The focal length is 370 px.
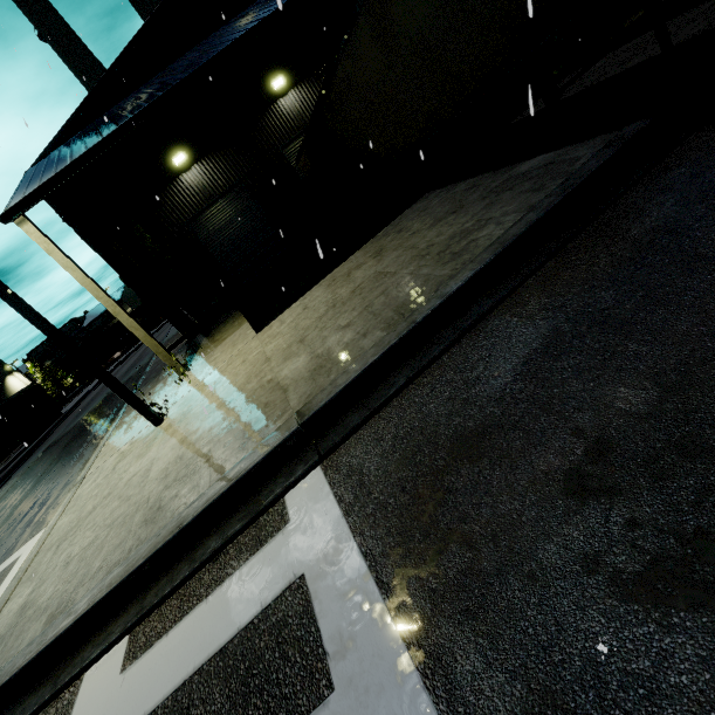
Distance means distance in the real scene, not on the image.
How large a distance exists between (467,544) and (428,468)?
0.68 metres

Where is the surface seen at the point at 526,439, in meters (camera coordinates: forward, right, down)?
(2.49, 1.11, 0.55)

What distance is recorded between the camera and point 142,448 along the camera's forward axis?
722 centimetres

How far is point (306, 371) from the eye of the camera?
5.08 metres

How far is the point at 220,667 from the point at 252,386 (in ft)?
12.9

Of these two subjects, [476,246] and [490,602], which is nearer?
[490,602]

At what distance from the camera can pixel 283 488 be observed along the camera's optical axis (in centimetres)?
363

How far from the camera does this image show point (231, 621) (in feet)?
9.19

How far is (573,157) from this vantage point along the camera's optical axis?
5141 mm

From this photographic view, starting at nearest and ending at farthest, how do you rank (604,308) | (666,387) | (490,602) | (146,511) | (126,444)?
(490,602), (666,387), (604,308), (146,511), (126,444)

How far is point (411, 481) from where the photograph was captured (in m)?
2.81

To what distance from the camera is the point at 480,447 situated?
2664 mm

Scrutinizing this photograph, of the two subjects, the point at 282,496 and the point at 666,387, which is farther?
the point at 282,496

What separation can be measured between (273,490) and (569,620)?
8.90ft

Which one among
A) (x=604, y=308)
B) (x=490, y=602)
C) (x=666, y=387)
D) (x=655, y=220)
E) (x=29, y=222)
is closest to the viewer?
(x=490, y=602)

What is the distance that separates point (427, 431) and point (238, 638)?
207 centimetres

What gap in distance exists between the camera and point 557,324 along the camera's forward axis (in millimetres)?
3175

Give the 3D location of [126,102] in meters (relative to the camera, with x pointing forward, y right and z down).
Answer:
(12.24, -7.54, -8.32)

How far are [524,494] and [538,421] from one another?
552mm

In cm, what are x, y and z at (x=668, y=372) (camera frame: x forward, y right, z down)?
(226, 185, 9)

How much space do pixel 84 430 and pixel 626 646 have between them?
21126mm

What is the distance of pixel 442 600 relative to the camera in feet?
6.61

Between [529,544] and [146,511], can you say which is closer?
[529,544]
